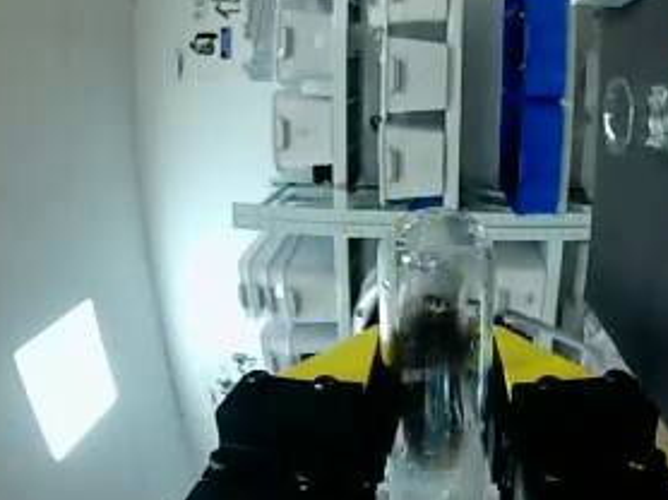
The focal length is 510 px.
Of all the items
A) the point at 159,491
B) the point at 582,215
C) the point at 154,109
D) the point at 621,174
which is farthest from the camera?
the point at 159,491

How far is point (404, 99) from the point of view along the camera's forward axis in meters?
1.682

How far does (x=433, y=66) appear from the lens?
163.6 cm

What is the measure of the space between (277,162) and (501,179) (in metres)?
0.995

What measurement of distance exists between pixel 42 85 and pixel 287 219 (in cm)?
123.8

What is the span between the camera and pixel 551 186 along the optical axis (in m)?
1.705

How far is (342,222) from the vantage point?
1.952 meters

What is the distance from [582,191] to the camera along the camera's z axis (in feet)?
6.626

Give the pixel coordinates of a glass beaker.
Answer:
(657,118)

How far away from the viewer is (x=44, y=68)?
185.4cm

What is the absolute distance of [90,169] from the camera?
2.303 m

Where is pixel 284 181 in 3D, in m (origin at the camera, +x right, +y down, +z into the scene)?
(-0.244, -0.329, 2.474)

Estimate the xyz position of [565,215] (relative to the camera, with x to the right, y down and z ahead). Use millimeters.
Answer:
(868, -113, 1768)

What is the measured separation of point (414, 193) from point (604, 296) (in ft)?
4.043

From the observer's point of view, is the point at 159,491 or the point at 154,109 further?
the point at 159,491

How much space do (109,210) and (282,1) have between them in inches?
56.87

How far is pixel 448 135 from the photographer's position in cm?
174.5

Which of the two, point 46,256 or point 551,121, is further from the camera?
point 46,256
